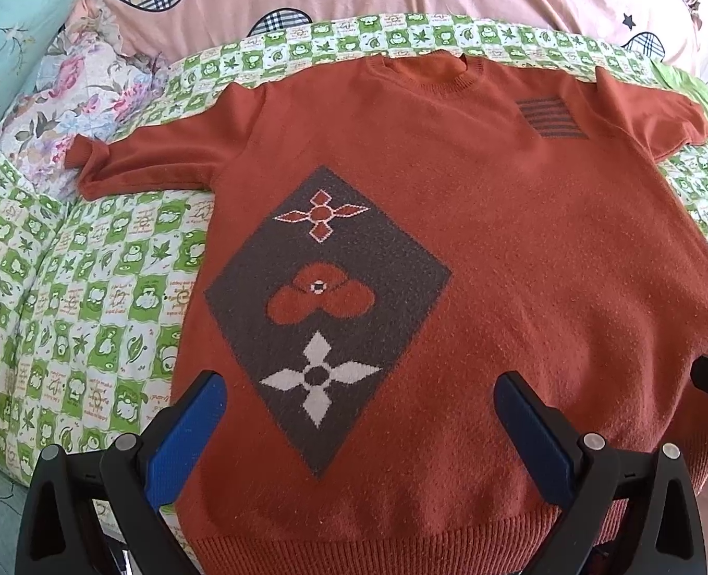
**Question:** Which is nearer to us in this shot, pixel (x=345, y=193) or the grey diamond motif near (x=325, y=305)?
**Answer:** grey diamond motif near (x=325, y=305)

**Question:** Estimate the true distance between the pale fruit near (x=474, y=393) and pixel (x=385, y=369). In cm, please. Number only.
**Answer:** No pale fruit in view.

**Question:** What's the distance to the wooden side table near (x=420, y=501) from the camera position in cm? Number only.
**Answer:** No wooden side table visible.

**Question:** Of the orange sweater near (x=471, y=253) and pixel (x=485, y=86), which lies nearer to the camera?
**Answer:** orange sweater near (x=471, y=253)

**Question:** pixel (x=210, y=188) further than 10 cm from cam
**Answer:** Yes.

